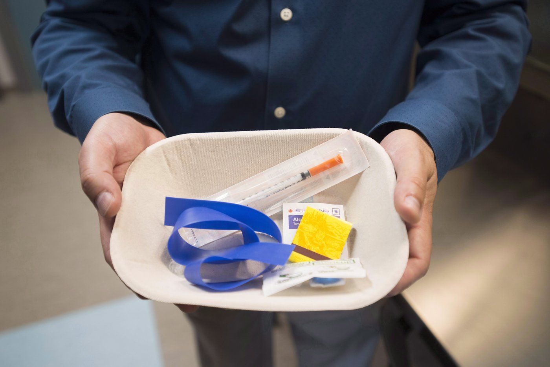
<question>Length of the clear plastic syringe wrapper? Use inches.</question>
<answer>6.9 in</answer>
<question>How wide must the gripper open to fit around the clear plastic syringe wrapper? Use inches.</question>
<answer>1.5 in</answer>
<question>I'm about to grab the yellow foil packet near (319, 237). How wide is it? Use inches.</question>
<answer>1.7 in</answer>
